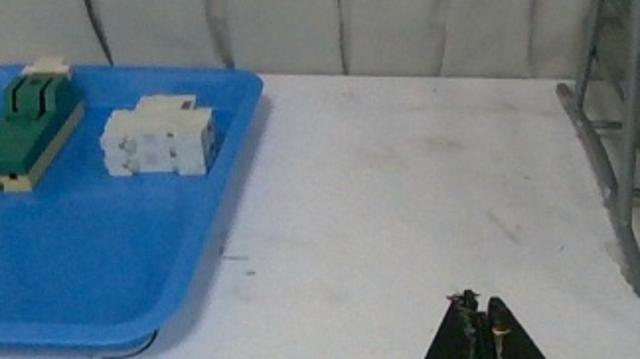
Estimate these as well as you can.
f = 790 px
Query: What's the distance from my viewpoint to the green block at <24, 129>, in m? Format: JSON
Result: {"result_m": 0.608}
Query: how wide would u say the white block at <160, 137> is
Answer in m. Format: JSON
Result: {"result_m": 0.083}
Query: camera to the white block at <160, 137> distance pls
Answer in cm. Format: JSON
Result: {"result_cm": 58.6}
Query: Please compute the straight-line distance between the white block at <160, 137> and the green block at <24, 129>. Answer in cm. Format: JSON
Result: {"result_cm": 11.6}
